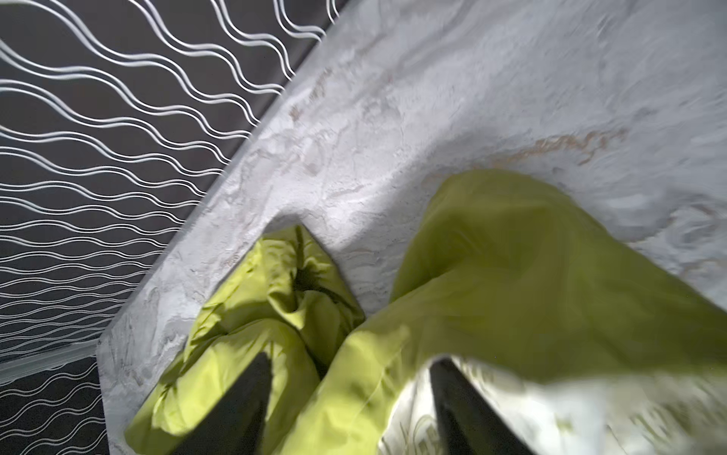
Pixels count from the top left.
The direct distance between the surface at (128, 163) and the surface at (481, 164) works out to 416 millimetres.
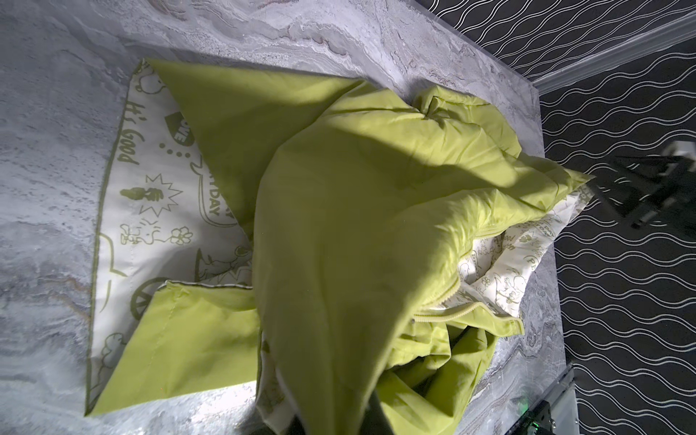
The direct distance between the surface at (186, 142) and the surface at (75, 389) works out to 177 millimetres.
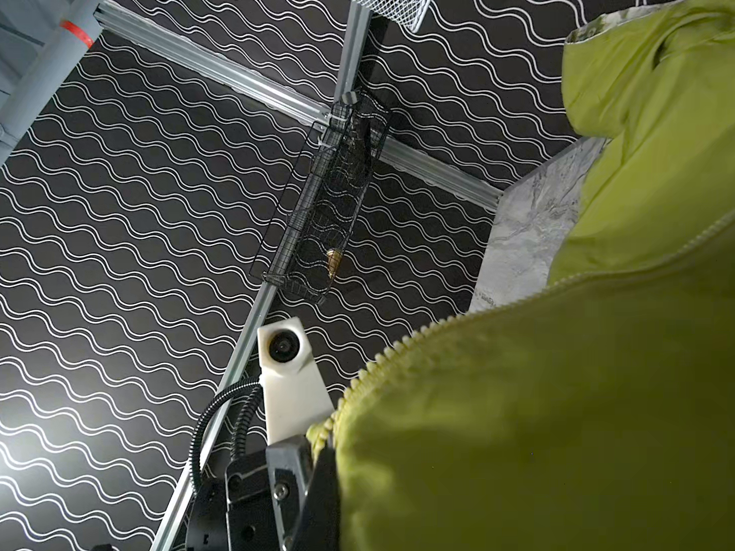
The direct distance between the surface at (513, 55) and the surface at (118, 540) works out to 963 millimetres.
